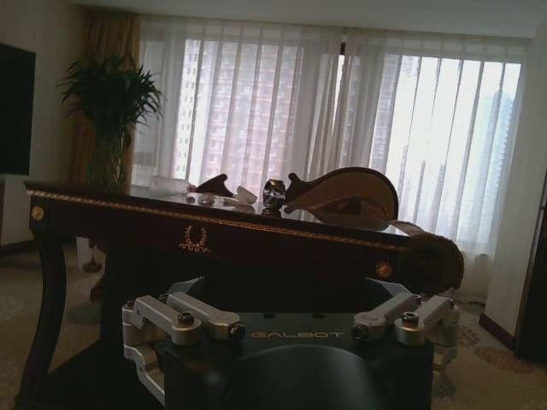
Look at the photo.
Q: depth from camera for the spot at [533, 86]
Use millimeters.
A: Somewhere near 2335 mm.
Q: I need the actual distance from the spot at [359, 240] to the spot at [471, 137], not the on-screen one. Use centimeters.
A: They're about 271.1 cm apart.
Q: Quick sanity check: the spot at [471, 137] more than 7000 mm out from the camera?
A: no
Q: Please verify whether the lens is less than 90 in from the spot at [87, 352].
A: yes
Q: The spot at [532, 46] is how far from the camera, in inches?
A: The spot at [532, 46] sits about 94.9 in away.
